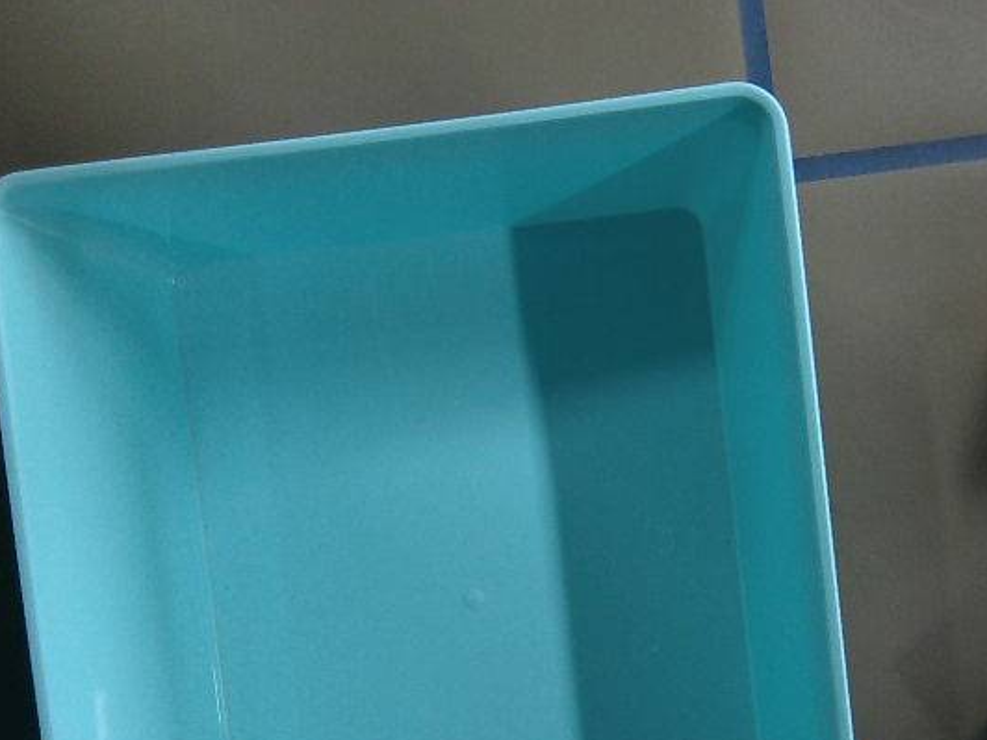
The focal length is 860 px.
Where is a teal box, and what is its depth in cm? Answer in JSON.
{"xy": [412, 433], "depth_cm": 35.7}
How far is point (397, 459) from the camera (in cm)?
35.8
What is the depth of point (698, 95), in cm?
25.1
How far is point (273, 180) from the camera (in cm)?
27.4
